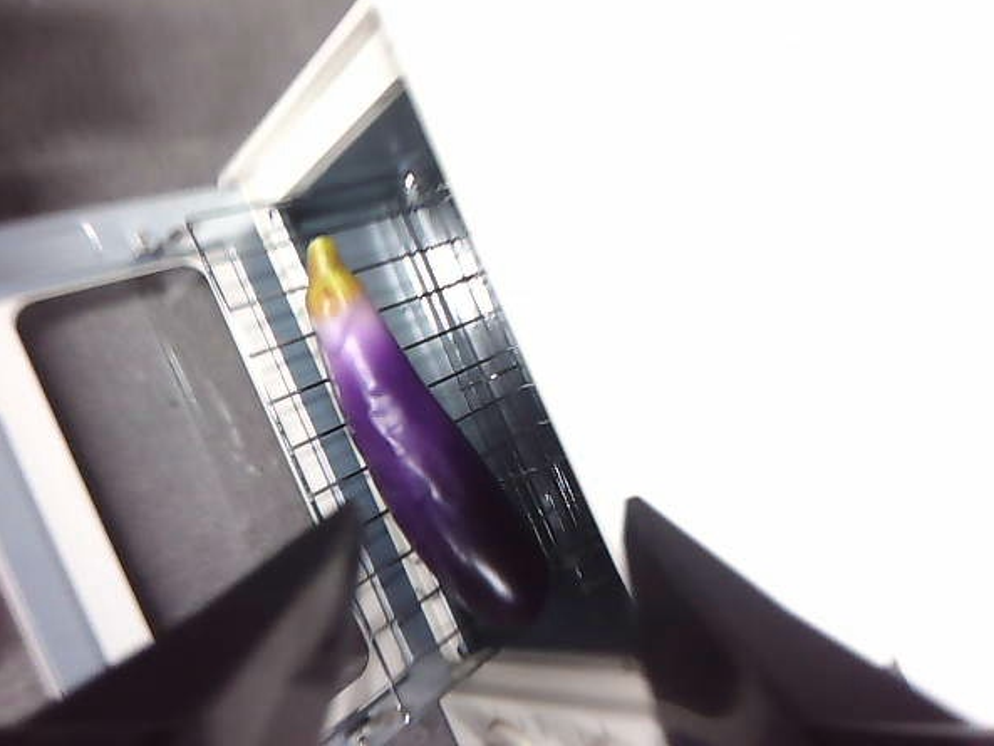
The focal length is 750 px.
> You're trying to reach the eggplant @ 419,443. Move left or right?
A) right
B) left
B
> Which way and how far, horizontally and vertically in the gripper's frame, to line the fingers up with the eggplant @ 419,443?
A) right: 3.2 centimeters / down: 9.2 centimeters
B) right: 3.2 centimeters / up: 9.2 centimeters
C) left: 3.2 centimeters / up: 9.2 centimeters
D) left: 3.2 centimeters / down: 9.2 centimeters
D
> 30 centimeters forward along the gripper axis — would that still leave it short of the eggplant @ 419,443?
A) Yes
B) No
B
